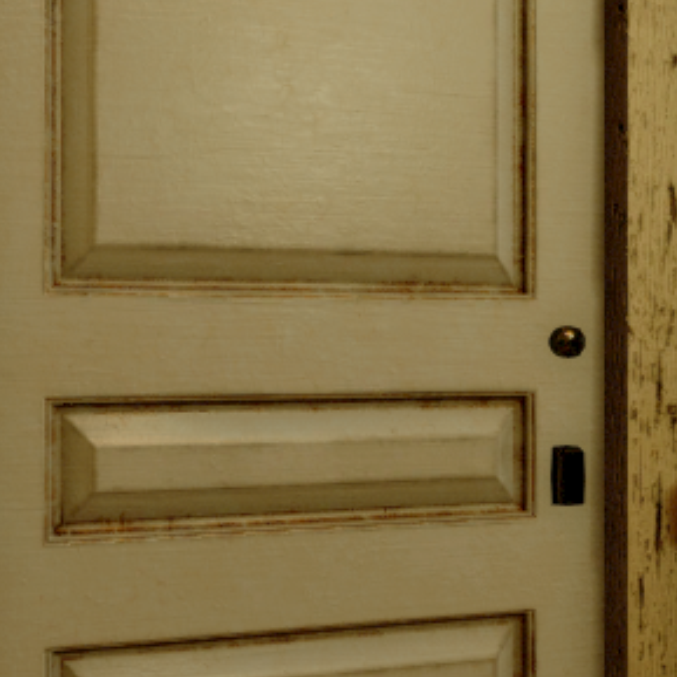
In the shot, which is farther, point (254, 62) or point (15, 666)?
point (254, 62)

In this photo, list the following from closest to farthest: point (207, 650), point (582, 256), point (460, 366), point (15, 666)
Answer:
1. point (15, 666)
2. point (207, 650)
3. point (460, 366)
4. point (582, 256)

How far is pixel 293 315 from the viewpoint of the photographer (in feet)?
3.94

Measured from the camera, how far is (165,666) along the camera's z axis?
1129 millimetres

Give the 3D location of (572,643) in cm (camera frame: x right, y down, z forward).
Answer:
(39, 53, 140)

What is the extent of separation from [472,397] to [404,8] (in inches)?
25.8

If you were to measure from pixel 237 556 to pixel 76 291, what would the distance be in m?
0.48

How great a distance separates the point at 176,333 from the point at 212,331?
0.06m

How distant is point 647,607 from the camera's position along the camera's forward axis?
54.9 inches

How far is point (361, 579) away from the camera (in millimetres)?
1246

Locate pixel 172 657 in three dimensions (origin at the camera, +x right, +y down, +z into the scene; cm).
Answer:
(-26, 50, 114)

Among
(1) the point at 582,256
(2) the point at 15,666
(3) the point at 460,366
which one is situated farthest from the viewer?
(1) the point at 582,256

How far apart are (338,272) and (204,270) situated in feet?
0.73

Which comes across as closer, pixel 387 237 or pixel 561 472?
pixel 387 237

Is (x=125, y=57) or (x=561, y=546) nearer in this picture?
(x=125, y=57)

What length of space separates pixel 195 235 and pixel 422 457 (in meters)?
0.52

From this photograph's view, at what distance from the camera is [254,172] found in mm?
1176

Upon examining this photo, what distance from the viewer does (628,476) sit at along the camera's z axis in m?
1.38

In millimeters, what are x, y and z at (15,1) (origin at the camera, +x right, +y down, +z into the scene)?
(-476, -498, 1032)

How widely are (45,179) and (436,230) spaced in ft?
2.10

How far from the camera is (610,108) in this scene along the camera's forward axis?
1.42 m

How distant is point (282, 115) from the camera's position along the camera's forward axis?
120 centimetres

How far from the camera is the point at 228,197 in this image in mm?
1160
